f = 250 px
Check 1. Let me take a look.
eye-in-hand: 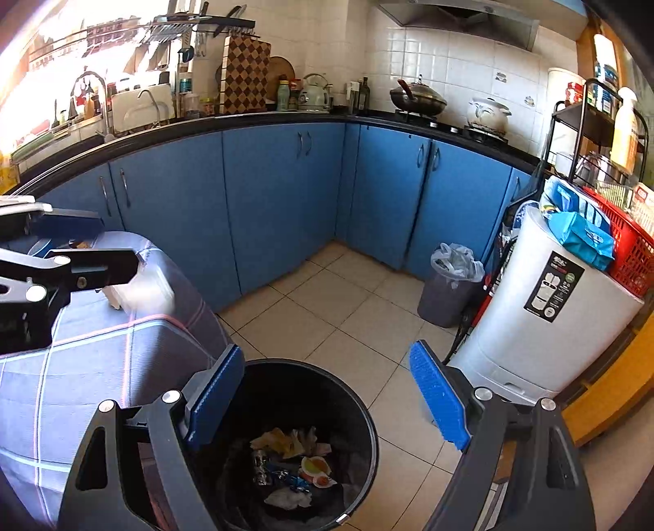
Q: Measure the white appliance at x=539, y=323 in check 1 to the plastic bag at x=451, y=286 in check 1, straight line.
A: 0.565 metres
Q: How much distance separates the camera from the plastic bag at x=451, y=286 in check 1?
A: 0.920 metres
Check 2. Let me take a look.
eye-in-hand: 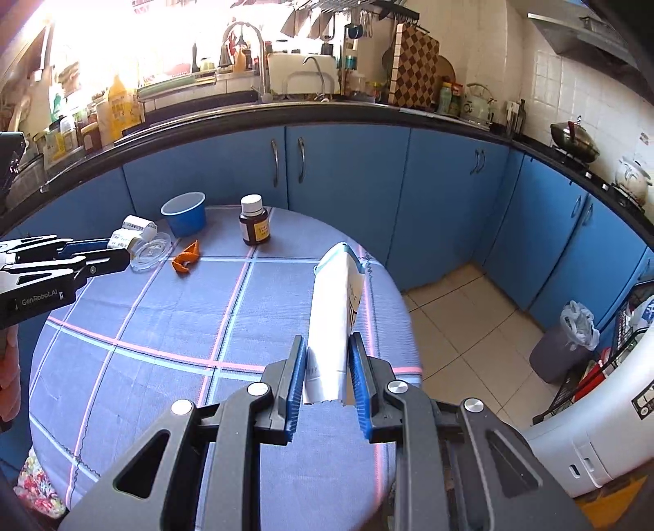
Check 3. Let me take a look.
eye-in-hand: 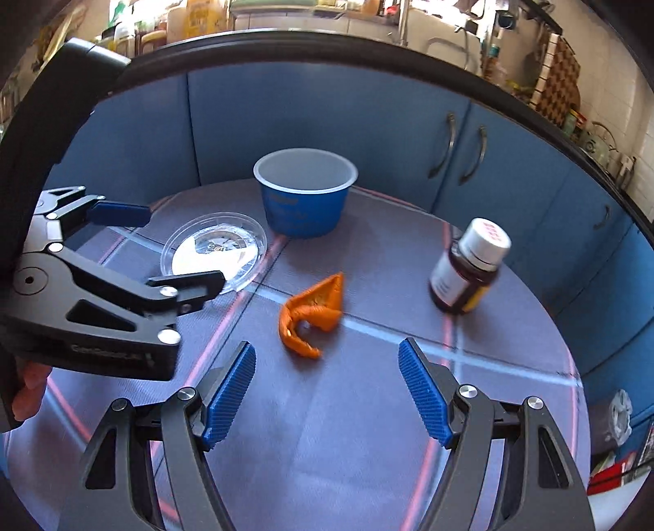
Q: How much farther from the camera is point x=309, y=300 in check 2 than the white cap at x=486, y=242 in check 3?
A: 0.159 metres
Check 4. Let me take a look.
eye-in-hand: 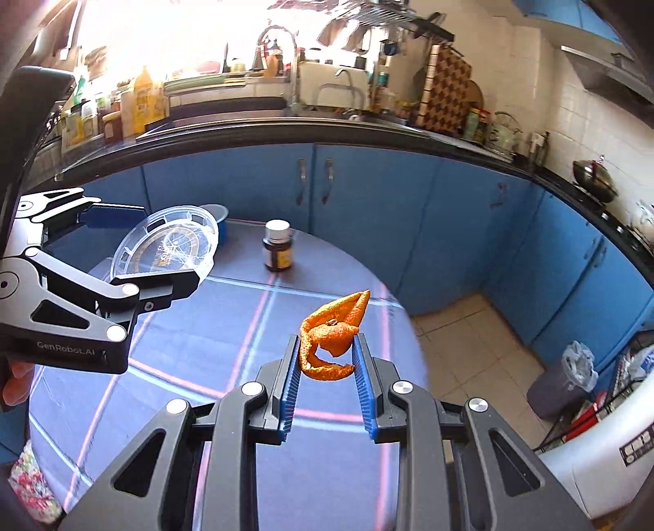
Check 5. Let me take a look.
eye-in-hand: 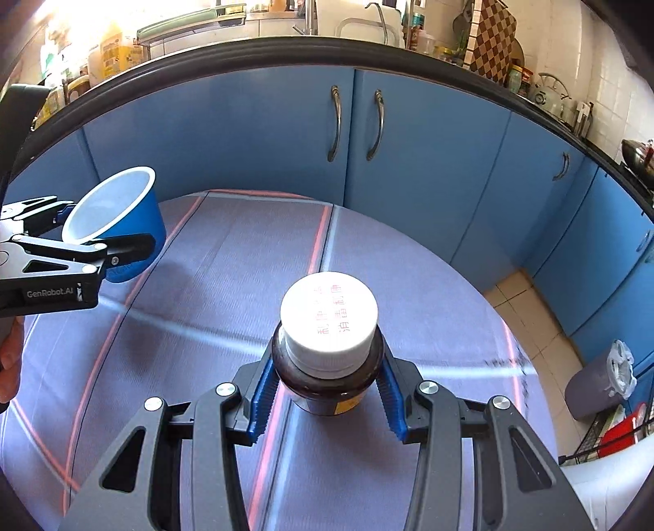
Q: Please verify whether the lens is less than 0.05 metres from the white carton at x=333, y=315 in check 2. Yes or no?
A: no
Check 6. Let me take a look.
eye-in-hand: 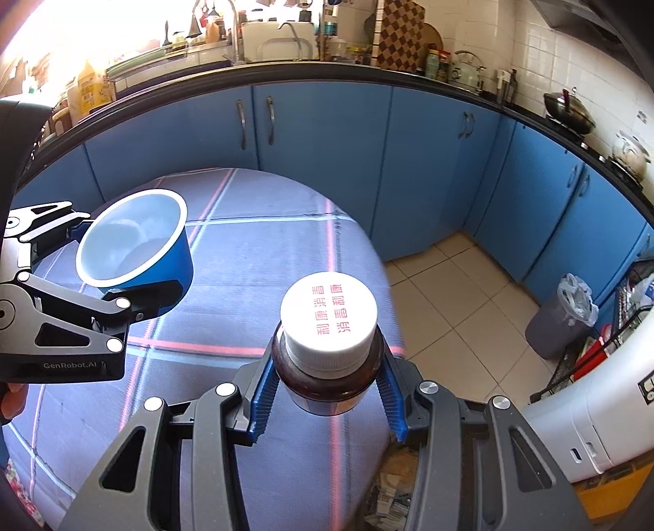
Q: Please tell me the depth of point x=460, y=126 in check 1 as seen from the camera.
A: 1.168 metres
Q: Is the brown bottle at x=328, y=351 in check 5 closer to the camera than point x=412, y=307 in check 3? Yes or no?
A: yes
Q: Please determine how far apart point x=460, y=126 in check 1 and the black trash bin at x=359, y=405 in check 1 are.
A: 1.601 metres
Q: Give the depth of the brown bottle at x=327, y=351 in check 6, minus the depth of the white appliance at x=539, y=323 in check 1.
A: -0.295 metres
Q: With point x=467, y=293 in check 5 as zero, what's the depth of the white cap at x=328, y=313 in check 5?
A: -0.110 metres
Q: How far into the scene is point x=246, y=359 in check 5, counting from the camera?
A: 0.145 metres
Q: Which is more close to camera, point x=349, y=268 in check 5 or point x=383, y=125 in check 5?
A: point x=349, y=268 in check 5
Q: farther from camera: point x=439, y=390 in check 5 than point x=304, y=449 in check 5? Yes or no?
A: no
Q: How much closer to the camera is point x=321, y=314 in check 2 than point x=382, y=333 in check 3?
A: 0.042 metres
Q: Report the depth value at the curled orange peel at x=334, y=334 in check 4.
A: 0.118 metres
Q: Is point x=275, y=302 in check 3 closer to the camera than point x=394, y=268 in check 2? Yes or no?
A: yes
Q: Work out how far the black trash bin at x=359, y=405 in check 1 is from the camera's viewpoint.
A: 0.250 metres
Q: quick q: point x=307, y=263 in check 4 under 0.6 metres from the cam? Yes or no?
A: yes
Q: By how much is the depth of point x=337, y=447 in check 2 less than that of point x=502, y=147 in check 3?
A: 0.131 metres
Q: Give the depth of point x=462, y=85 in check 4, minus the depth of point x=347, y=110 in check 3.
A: 0.554 metres
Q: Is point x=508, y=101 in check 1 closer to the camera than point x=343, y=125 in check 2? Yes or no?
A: no
